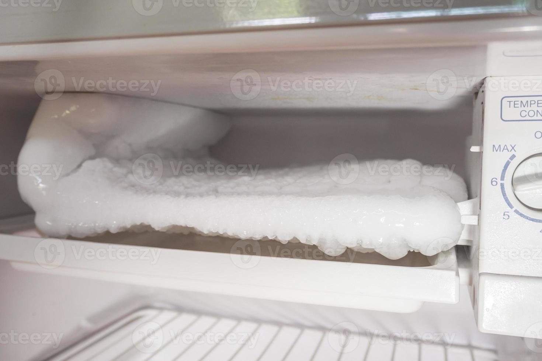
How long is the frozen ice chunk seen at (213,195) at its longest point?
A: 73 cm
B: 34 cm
B
